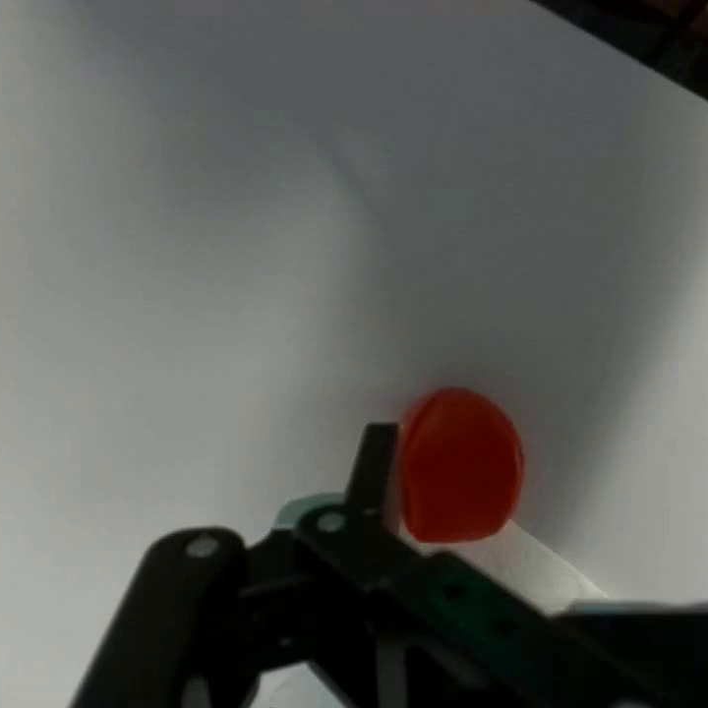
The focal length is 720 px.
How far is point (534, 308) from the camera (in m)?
0.299
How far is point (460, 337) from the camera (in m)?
0.297
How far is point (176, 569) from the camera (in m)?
0.101
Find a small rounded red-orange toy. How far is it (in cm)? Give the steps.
Pixel: (460, 453)
Edges: (460, 387), (460, 541)
Apparent span = 541 − 387 = 154 px
Real span ≈ 5.9 cm
Depth = focal length × real span ÷ apparent span = 720 × 5.9 ÷ 154 = 27.6 cm
